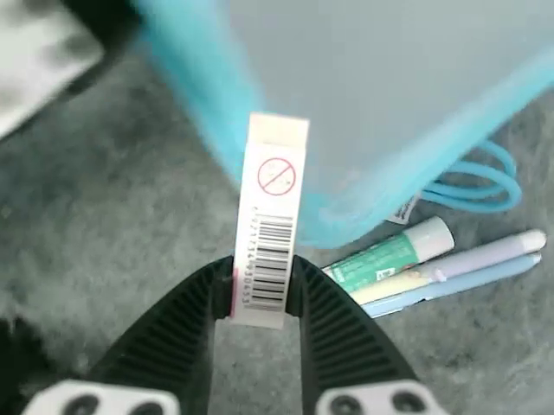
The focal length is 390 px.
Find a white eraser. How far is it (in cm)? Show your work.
Position in the image: (267, 233)
Edge pixels: (254, 325), (279, 116)
Size in pixels = sqrt((279 - 254)**2 + (325 - 116)**2) = 210 px
Real size ~ 6.5 cm
Depth = focal length * real size / size in pixels = 390 * 6.5 / 210 = 12.1 cm
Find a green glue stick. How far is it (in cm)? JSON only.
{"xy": [389, 257], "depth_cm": 22.5}
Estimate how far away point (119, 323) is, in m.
0.25
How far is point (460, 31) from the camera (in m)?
0.20
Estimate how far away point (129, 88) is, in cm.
21.0
